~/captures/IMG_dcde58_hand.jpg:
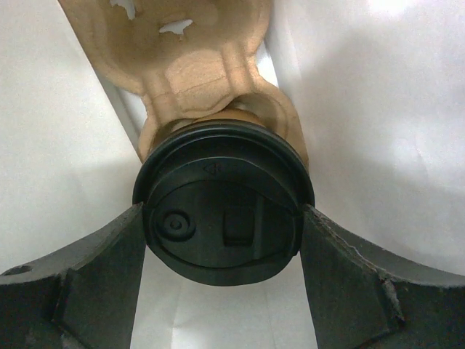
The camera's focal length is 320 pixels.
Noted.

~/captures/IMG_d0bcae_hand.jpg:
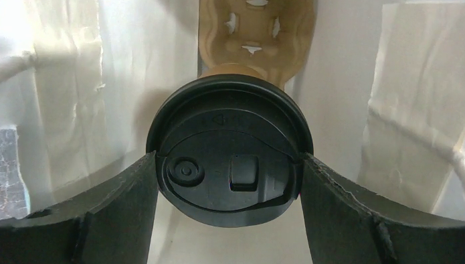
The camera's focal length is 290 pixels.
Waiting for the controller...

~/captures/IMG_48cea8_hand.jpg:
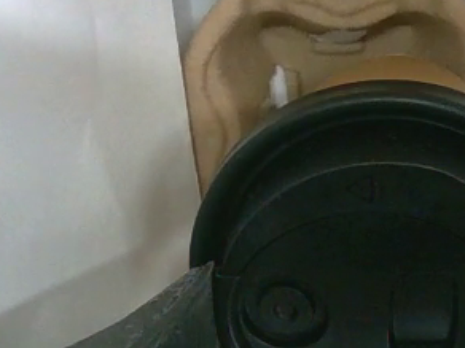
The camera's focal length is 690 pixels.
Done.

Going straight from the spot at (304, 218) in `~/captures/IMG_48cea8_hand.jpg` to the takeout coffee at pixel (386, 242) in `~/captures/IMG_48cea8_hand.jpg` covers 16mm.
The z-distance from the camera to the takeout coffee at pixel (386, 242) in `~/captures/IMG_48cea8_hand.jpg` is 131mm.
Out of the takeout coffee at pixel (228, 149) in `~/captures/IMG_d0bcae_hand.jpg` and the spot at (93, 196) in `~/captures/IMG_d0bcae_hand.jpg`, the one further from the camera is the takeout coffee at pixel (228, 149) in `~/captures/IMG_d0bcae_hand.jpg`.
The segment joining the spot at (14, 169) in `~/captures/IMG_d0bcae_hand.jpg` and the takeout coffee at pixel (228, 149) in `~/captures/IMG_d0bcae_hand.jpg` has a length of 196mm.
